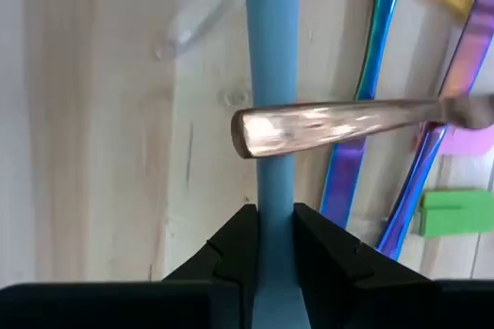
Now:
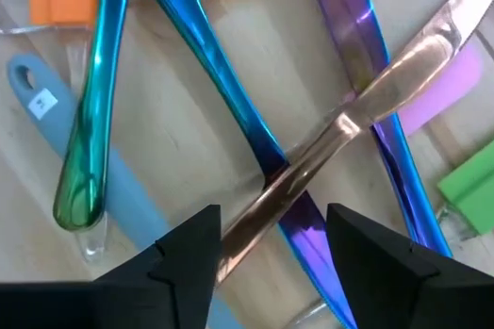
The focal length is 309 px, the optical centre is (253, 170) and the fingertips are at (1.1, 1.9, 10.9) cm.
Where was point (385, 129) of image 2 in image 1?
[429, 139]
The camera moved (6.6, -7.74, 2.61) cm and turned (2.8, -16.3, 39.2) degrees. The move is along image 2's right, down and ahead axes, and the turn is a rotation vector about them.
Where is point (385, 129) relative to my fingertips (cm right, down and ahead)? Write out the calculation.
Same point in image 1: (429, 139)
Lens distortion: small
Without the rotation = (429, 139) rotated by (-2.8, 16.3, -39.2) degrees = (487, -9)
Disparity in y = -9 - 129 = -138 px
Pixels from centre = -9 - 170 = -179 px
Depth = (focal length · move down - pixels from centre · move ahead) / disparity = (309 · (-7.74) - (-179) · 2.61) / (-138) = (-2391.66 - (-467.19)) / (-138) = -1924.47 / (-138) = 13.9 cm
Right of the camera = (x - centre x) · depth / focal length = (385 - 253) · 13.9 / 309 = 5.9 cm
Down from the camera = (y - centre y) · depth / focal length = (129 - 170) · 13.9 / 309 = -1.8 cm
From the fingertips = (right, down, depth) - fingertips = (5.9, -1.8, 13.9) - (1.1, 1.9, 10.9) = (4.8, -3.7, 3.0) cm
Between the fingers? no
